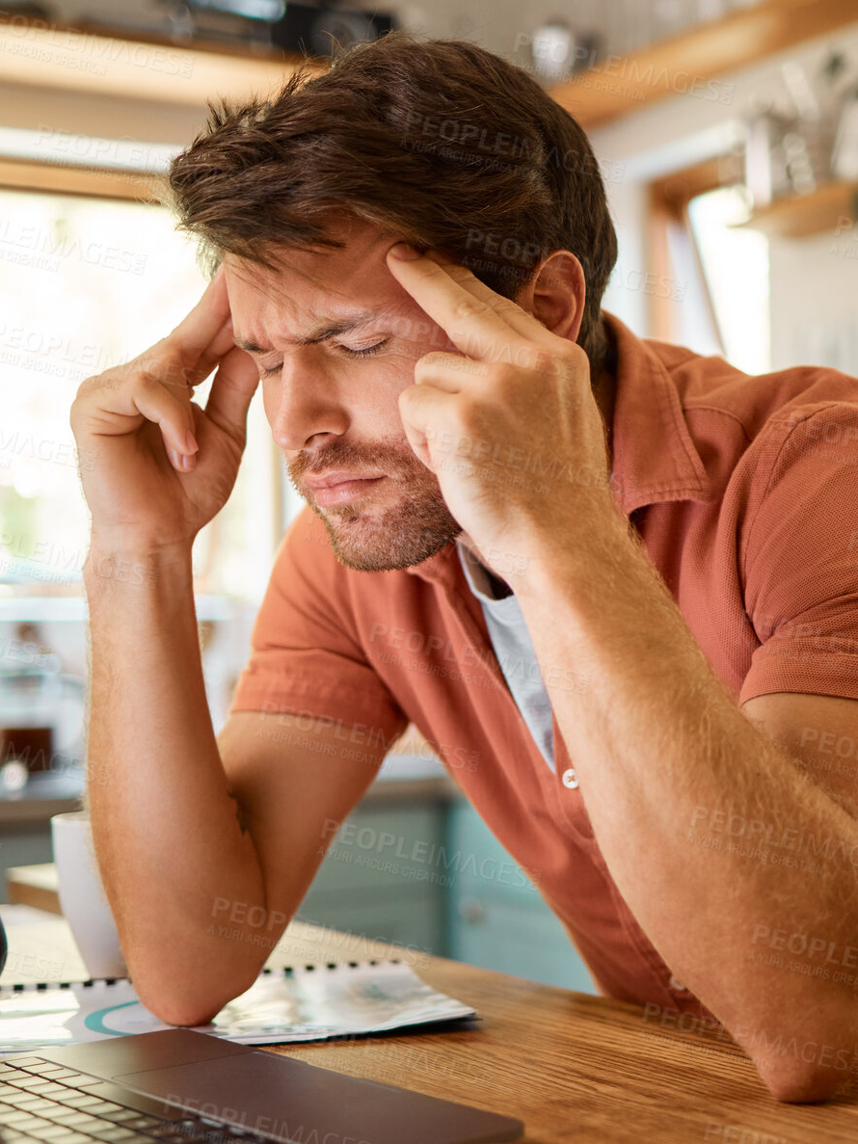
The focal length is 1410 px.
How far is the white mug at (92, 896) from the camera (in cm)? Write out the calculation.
Edge pixels: (63, 813), (104, 978)
True span ≈ 14.7 cm
Apparent span = √((104 − 63)² + (978 − 813)²) = 170 px
Distance = focal length × true span ÷ apparent span = 1410 × 14.7 ÷ 170 = 121.9 cm
